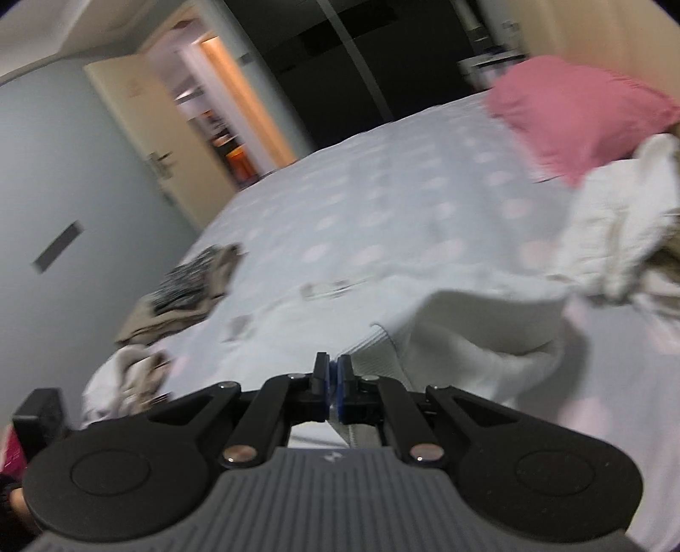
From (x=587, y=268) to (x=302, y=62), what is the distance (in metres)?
2.539

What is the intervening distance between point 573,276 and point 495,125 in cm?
79.9

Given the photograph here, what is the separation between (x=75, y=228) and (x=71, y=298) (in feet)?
1.528

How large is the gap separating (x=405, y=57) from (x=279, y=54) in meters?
0.999

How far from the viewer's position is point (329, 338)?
55.9 cm

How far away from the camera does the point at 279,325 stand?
653 mm

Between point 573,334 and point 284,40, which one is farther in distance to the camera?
point 284,40

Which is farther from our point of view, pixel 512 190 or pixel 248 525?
pixel 512 190

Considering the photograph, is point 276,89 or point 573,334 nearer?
point 573,334

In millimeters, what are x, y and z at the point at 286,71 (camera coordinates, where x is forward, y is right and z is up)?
(2146, -375, 1738)

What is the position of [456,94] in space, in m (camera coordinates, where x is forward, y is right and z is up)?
(1.991, 0.950, 1.466)

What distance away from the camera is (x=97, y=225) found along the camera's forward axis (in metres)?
1.699

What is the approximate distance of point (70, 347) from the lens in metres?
1.385

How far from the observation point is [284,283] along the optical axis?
790 mm

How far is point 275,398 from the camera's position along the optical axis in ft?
0.277

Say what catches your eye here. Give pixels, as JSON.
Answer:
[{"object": "open doorway", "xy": [221, 128]}]

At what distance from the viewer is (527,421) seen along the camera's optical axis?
0.201 feet

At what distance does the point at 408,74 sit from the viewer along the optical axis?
1984 mm
